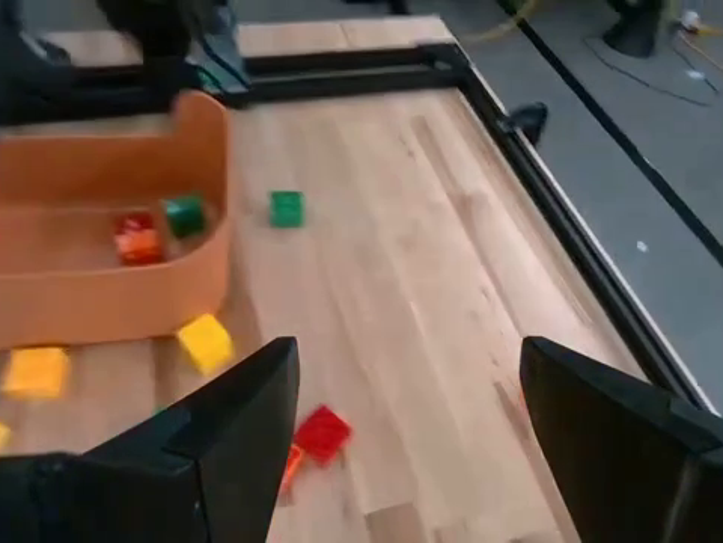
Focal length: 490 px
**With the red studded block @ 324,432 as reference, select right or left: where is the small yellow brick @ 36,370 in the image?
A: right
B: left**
B

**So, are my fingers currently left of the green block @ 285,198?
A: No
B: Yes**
A

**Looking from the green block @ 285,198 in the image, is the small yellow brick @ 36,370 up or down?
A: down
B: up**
A

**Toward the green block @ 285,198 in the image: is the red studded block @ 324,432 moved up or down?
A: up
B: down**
A

